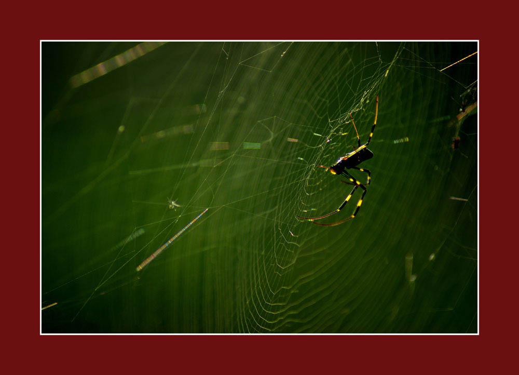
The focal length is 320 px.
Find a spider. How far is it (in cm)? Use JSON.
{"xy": [351, 164], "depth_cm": 18.2}
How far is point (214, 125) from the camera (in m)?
0.177
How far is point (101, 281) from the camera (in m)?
0.181
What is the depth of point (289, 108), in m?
0.181
